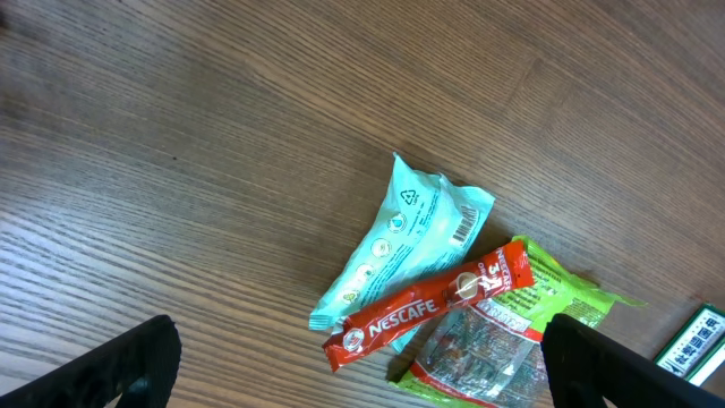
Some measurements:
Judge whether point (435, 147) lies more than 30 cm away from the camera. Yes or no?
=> No
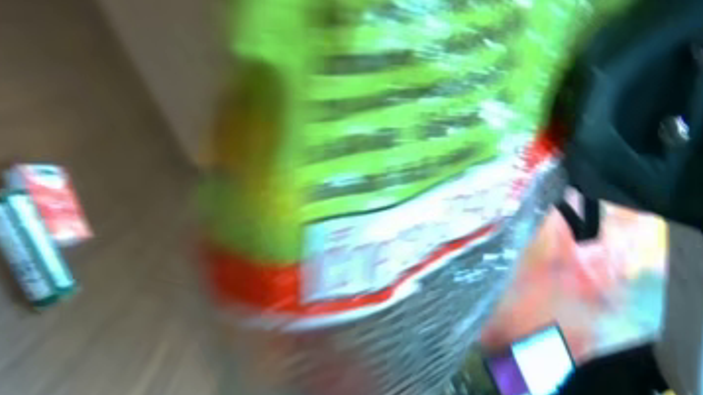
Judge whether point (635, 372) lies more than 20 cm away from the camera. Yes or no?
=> Yes
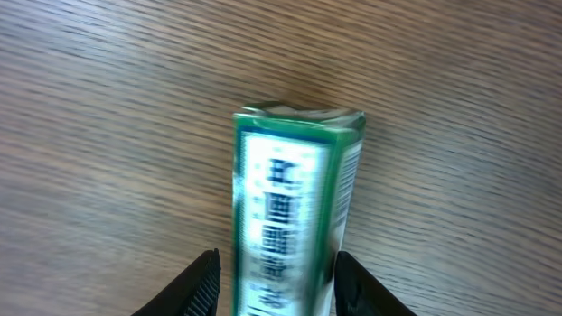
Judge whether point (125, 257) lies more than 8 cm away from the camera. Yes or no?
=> Yes
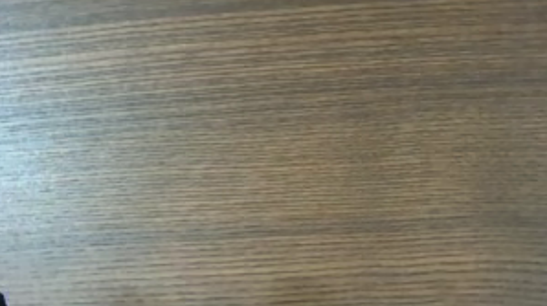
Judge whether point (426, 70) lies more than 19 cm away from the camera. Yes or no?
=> Yes
